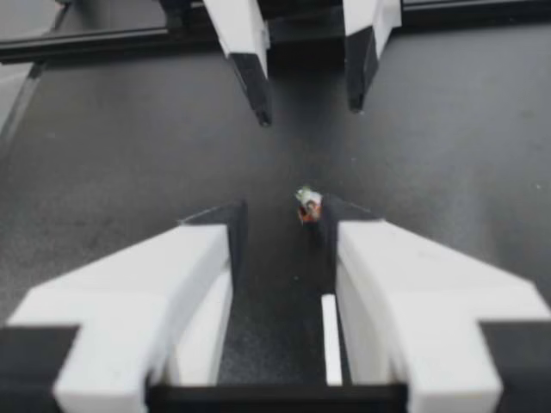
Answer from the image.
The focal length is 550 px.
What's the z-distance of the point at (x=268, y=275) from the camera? 16.1 inches
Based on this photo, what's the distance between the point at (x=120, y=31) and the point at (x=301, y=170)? 12.0 inches
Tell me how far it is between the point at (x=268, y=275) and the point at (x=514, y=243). 7.3 inches
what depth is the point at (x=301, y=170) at 18.9 inches
